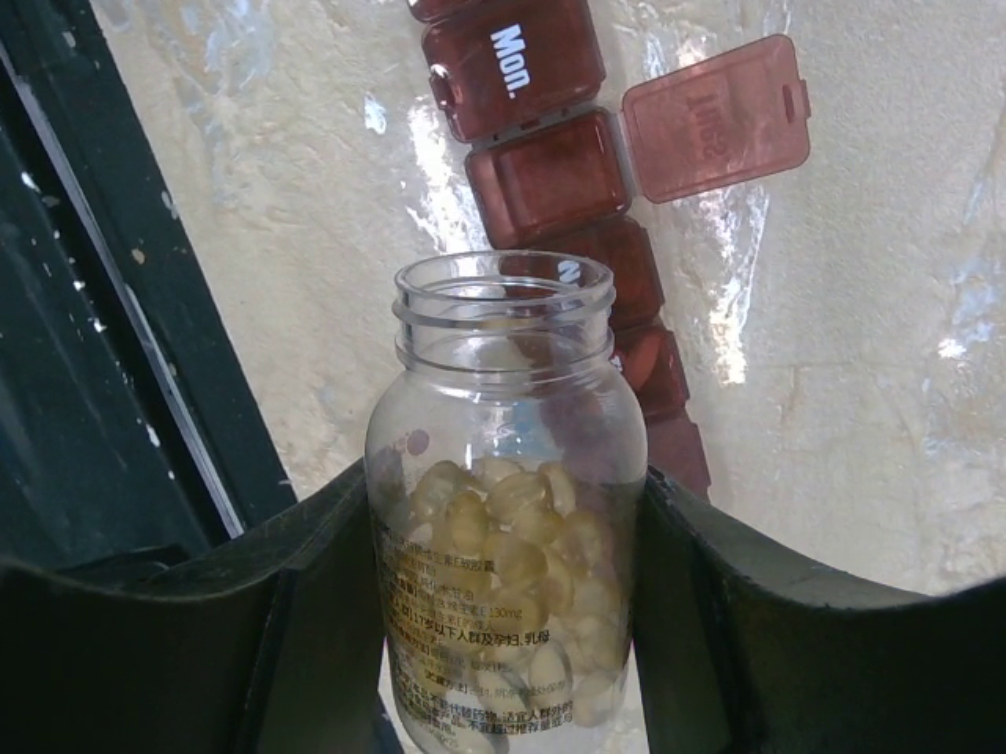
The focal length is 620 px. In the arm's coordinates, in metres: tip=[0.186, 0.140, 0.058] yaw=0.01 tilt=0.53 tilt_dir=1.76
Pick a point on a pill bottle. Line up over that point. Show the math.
Pill bottle: at (508, 432)
Where the gripper would land: (509, 461)
Error right in the image ≈ 0.005 m
Error up in the image ≈ 0.028 m
Image right, in the arm's axes = (cos(yaw), sin(yaw)) = (cos(0.01), sin(0.01)) = (1.000, 0.010)
Image up, in the arm's axes = (-sin(yaw), cos(yaw)) = (-0.010, 1.000)
Move = error right * image right + error up * image up = 0.005 * (1.000, 0.010) + 0.028 * (-0.010, 1.000) = (0.005, 0.028) m
Goal = tip + move = (0.186, 0.140) + (0.005, 0.028) = (0.191, 0.168) m
Length of the move = sqrt(0.005^2 + 0.028^2) = 0.028 m
Lined up before the move (within 0.02 m)? 0.028 >= 0.02, so no
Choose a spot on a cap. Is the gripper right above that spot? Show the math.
Cap: at (511, 62)
Where the gripper would land: (509, 461)
Error right in the image ≈ -0.002 m
Error up in the image ≈ 0.090 m
Image right, in the arm's axes = (cos(yaw), sin(yaw)) = (cos(0.01), sin(0.01)) = (1.000, 0.010)
Image up, in the arm's axes = (-sin(yaw), cos(yaw)) = (-0.010, 1.000)
Move = error right * image right + error up * image up = -0.002 * (1.000, 0.010) + 0.090 * (-0.010, 1.000) = (-0.003, 0.090) m
Goal = tip + move = (0.186, 0.140) + (-0.003, 0.090) = (0.183, 0.230) m
Length of the move = sqrt((-0.003)^2 + 0.090^2) = 0.090 m
Lined up (within 0.02 m)? 0.090 >= 0.02, so no
